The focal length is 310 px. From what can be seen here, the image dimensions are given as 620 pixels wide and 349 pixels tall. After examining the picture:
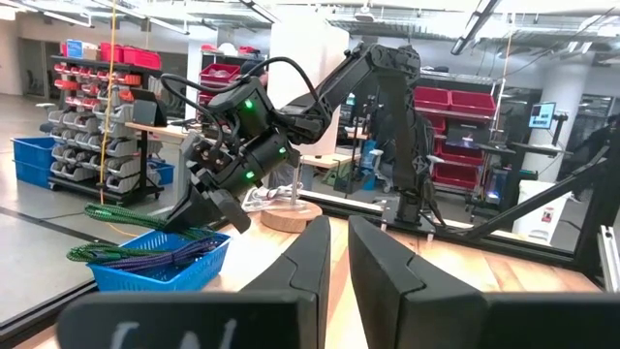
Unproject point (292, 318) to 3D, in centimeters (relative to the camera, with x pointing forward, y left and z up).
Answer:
(3.6, 0.2, -1.6)

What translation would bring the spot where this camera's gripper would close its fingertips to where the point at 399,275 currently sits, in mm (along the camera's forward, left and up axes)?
(-44, -8, -1)

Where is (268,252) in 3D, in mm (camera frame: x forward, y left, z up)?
(572, 80, -136)

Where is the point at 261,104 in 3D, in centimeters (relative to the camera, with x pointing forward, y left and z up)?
(44.0, 7.2, 10.3)

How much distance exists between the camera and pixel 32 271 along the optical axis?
186.5cm

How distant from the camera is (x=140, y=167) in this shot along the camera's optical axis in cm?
310.8

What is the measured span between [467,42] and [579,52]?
134.5 centimetres

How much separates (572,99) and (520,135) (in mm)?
805

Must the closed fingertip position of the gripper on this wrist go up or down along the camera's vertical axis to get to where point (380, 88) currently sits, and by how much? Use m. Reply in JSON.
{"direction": "up", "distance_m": 0.197}

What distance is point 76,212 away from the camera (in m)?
2.76

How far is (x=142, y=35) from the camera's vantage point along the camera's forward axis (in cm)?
487.8

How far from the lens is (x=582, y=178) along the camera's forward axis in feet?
2.09

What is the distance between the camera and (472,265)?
2.041ft

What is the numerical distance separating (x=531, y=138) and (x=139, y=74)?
4.39m

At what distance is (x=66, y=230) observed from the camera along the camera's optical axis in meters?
2.41

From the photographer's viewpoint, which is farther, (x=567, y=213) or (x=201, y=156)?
(x=567, y=213)

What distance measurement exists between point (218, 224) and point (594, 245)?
771 mm

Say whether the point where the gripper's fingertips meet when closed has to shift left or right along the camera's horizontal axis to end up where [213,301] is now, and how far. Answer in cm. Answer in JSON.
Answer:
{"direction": "left", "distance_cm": 2.1}

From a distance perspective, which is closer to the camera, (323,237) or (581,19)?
(323,237)

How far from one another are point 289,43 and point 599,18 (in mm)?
5030

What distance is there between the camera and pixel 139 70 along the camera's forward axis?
2764mm

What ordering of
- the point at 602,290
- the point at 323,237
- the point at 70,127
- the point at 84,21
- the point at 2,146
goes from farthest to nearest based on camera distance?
the point at 84,21 > the point at 2,146 > the point at 70,127 > the point at 602,290 > the point at 323,237

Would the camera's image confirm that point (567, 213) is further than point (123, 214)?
Yes

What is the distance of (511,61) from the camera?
417.7 centimetres

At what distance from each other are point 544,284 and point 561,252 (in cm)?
18.3

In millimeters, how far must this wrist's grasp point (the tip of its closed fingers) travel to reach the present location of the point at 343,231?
617

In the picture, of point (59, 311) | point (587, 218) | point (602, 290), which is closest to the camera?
point (59, 311)
